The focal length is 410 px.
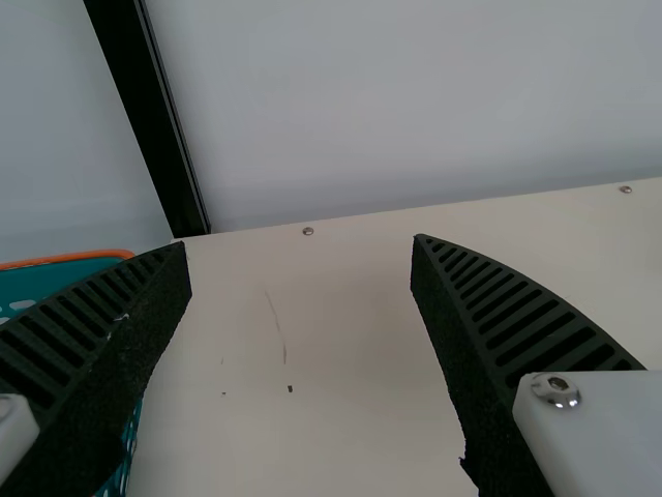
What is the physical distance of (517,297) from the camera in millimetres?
95

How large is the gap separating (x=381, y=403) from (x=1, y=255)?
0.53 metres

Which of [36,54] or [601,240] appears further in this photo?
[601,240]

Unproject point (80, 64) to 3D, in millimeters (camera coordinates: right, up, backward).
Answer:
(-252, 178, -402)

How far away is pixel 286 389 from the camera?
0.35 meters

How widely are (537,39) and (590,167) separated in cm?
22.6

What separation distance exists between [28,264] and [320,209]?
13.19 inches

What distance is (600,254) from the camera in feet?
1.51

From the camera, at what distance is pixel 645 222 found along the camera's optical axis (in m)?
0.50

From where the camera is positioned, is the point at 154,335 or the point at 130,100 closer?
the point at 154,335

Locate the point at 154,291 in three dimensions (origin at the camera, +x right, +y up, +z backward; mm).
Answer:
(-47, -13, -108)

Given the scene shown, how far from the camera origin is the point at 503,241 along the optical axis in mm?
479

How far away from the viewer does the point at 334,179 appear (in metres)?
0.54

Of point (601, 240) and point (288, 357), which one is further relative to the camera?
point (601, 240)

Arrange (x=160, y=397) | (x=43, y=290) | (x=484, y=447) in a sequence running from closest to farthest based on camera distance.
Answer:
(x=484, y=447)
(x=160, y=397)
(x=43, y=290)

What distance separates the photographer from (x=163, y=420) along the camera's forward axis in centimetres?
33.5

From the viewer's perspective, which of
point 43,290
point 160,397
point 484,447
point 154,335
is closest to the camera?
point 484,447

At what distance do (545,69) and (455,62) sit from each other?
0.385ft

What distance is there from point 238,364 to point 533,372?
328 millimetres

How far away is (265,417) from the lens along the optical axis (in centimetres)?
33.6

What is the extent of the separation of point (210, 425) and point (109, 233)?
0.33 metres

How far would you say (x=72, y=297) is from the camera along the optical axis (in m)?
0.09

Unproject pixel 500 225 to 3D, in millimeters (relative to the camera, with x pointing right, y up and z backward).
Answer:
(210, 21, -499)
